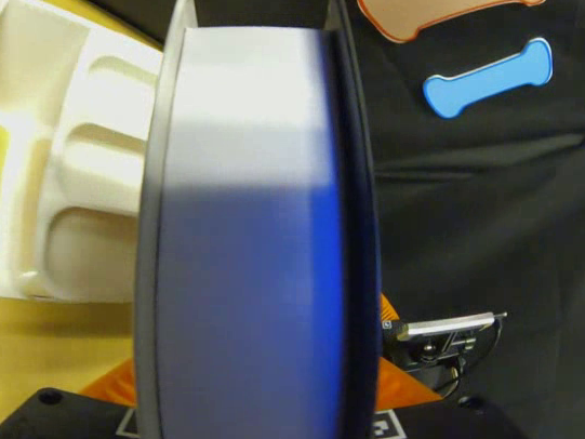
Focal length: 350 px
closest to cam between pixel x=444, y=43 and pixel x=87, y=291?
pixel x=87, y=291

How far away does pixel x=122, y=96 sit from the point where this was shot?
9.1 inches

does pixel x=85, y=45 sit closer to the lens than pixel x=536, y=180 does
yes

